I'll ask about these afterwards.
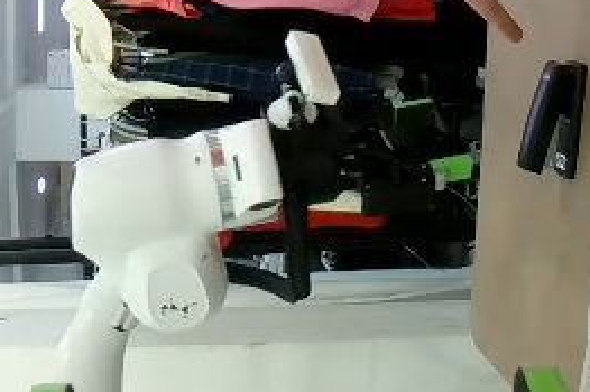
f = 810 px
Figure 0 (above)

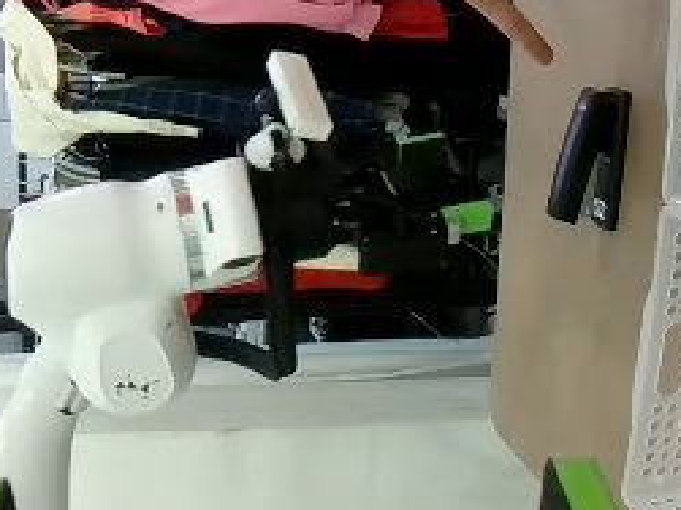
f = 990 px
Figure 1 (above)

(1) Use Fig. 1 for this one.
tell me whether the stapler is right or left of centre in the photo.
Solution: Right.
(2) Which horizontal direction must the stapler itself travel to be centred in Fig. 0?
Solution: Left.
